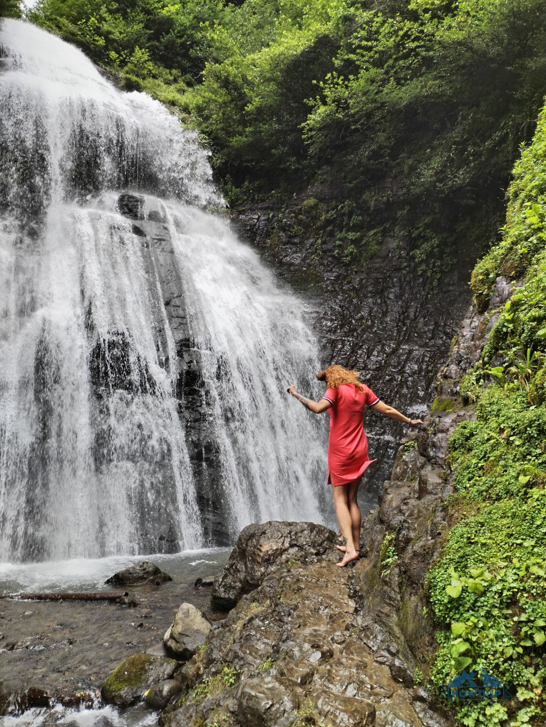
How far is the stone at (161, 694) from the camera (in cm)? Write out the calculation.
Opposite edges: (148, 706), (177, 680)
Actual size ≈ 30.4 cm
Size in pixels = √((177 - 148)² + (706 - 680)²) = 39 px
Focal length ≈ 450 px
Distance = focal length · actual size / size in pixels = 450 · 30.4 / 39 = 350.8 cm
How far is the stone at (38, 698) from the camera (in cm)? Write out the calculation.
Opposite edges: (23, 697), (50, 697)
Actual size ≈ 21.7 cm
Size in pixels = 50 - 23 = 27 px
Distance = focal length · actual size / size in pixels = 450 · 21.7 / 27 = 361.7 cm
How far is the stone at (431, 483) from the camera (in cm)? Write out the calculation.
Opposite edges: (430, 464), (430, 494)
Actual size ≈ 25.9 cm
Size in pixels = 494 - 464 = 30 px
Distance = focal length · actual size / size in pixels = 450 · 25.9 / 30 = 388.5 cm
